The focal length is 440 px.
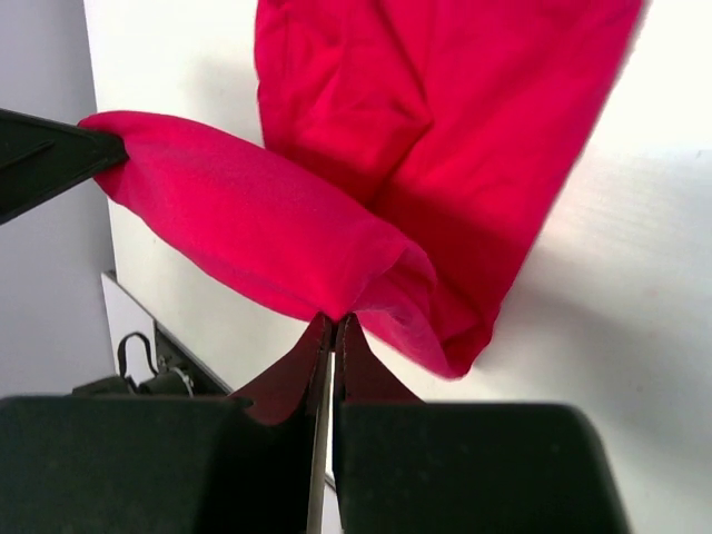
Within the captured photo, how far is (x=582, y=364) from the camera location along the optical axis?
0.243 metres

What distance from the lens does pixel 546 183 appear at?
0.229 metres

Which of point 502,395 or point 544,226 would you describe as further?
point 502,395

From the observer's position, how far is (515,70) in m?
0.224

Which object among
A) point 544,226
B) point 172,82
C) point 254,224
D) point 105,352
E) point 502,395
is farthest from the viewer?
point 105,352

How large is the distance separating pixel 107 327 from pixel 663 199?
2.870 ft

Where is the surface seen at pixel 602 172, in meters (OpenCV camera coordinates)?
(0.121, -0.050, 0.213)

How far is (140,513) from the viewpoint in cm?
2.9

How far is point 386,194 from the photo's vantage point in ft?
0.970

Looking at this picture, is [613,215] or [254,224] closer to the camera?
[254,224]

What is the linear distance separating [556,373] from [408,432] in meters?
0.254

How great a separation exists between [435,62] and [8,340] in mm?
789

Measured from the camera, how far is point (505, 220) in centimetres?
24.8

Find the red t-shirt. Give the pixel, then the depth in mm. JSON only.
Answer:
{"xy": [445, 134], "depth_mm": 258}

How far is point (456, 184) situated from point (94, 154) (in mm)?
209

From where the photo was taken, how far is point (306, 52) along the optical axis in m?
0.315

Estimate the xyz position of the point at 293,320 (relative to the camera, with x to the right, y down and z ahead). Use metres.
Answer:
(-0.061, 0.046, 0.421)

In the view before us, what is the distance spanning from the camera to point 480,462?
0.031m
